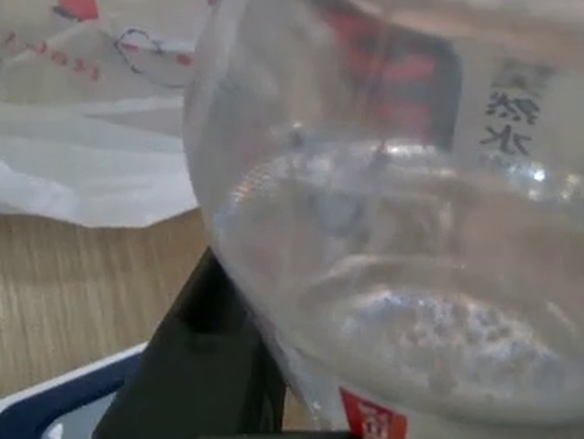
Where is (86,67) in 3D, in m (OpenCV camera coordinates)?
(-0.131, -0.100, 0.394)

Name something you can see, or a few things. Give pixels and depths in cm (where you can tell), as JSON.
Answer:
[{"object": "scanner", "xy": [41, 434], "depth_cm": 22.6}, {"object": "bag", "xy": [25, 30], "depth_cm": 37.8}, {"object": "bottle", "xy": [514, 204]}]

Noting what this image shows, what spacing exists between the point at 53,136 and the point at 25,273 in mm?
82

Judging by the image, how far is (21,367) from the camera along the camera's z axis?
294mm

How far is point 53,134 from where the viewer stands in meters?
0.352

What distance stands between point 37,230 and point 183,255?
84 millimetres

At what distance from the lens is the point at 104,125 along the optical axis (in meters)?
0.383

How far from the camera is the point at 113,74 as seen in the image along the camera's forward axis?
1.340 ft

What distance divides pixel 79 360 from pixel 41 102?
155 millimetres

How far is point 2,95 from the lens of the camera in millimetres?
350

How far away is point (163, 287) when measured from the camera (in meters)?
0.363

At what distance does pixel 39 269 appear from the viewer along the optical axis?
0.322 m

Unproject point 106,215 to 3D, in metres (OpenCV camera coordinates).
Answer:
(-0.093, -0.003, 0.313)

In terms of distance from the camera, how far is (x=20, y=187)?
0.285m
